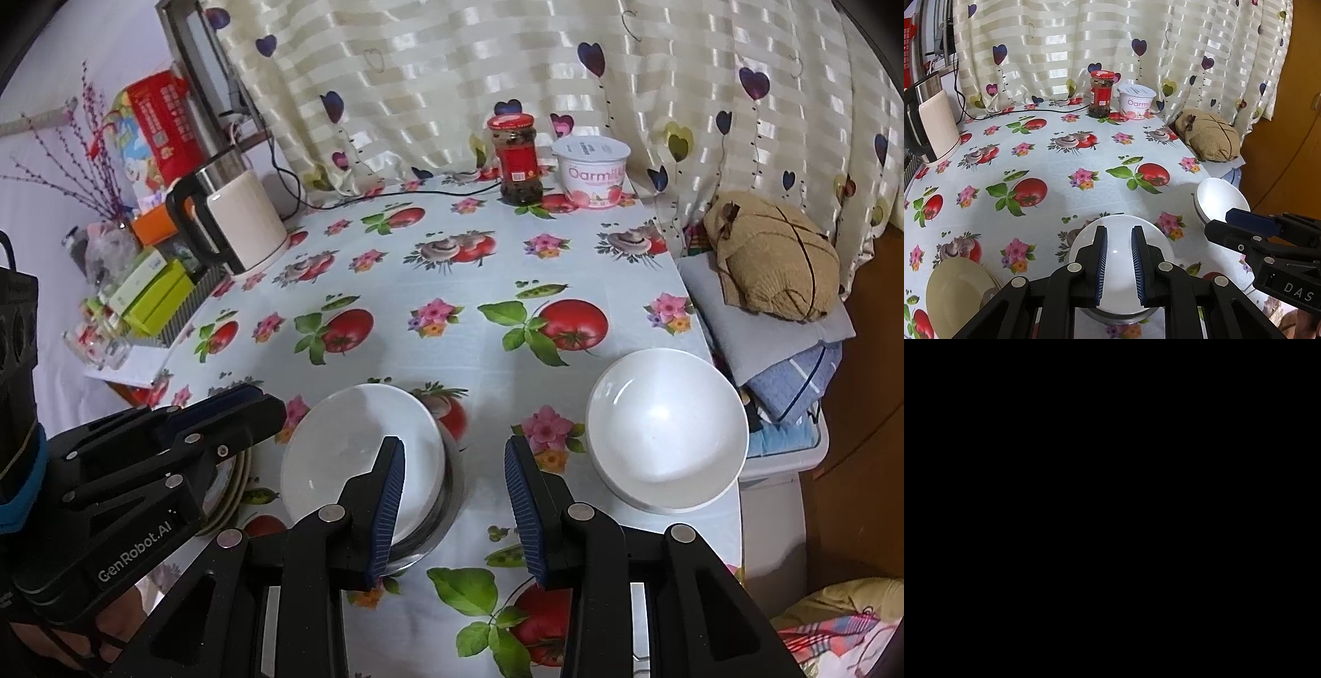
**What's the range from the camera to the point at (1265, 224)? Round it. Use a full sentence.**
The photo places the point at (1265, 224) at a depth of 5 inches.

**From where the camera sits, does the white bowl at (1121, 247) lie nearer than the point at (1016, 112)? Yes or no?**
yes

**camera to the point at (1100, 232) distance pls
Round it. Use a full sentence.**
The distance from the camera to the point at (1100, 232) is 4 inches.

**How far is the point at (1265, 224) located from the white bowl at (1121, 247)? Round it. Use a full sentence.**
In the real scene, the point at (1265, 224) and the white bowl at (1121, 247) are separated by 6 inches, point to point.

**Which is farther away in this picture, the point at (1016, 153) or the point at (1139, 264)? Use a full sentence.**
Looking at the point at (1016, 153) and the point at (1139, 264), the one further back is the point at (1016, 153).

